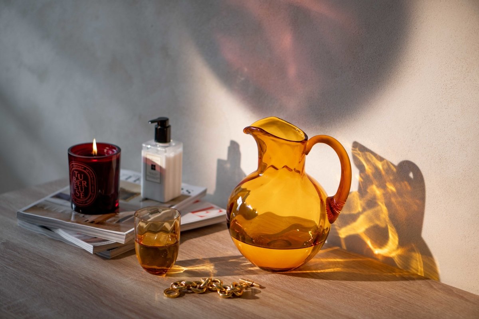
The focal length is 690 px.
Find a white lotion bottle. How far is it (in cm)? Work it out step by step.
Pixel: (161, 164)
Edge pixels: (160, 201), (162, 117)
Span in pixels = √((162 - 160)² + (201 - 117)²) = 84 px
Actual span ≈ 14.7 cm
Depth = focal length · actual span / span in pixels = 690 · 14.7 / 84 = 120.8 cm
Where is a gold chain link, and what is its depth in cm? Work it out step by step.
Pixel: (209, 286)
Edge pixels: (165, 289), (262, 286)
Span in pixels = √((262 - 165)² + (289 - 286)²) = 97 px
Actual span ≈ 14.1 cm
Depth = focal length · actual span / span in pixels = 690 · 14.1 / 97 = 100.3 cm
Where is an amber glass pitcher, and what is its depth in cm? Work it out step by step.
Pixel: (284, 198)
Edge pixels: (272, 270), (295, 127)
Span in pixels = √((295 - 272)² + (270 - 127)²) = 145 px
Actual span ≈ 21.7 cm
Depth = focal length · actual span / span in pixels = 690 · 21.7 / 145 = 103.3 cm
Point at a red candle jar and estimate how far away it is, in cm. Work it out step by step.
Pixel: (94, 178)
Edge pixels: (92, 143), (94, 214)
Span in pixels = √((94 - 92)² + (214 - 143)²) = 71 px
Actual span ≈ 11.8 cm
Depth = focal length · actual span / span in pixels = 690 · 11.8 / 71 = 114.7 cm
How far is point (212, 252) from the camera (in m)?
1.12
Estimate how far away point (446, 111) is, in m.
1.03
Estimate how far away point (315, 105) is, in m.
1.14
